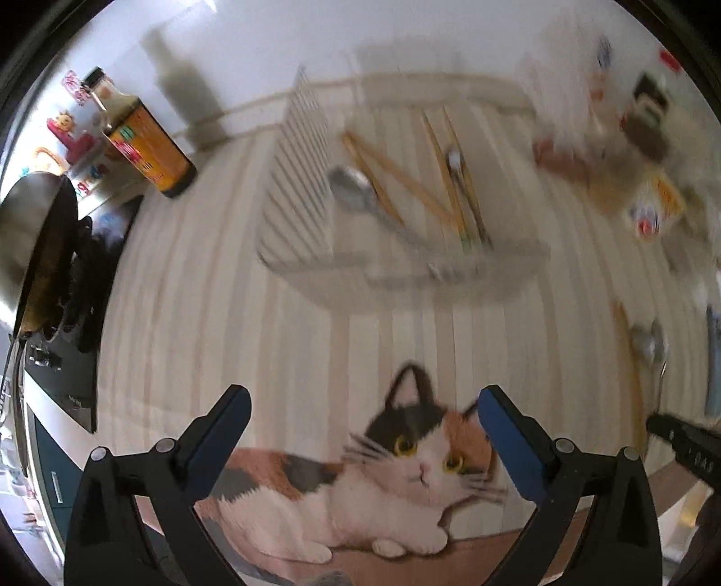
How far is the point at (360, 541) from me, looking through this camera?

approximately 16.3 centimetres

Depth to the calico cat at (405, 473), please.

approximately 17.8 centimetres

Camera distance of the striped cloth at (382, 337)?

approximately 21.3 centimetres

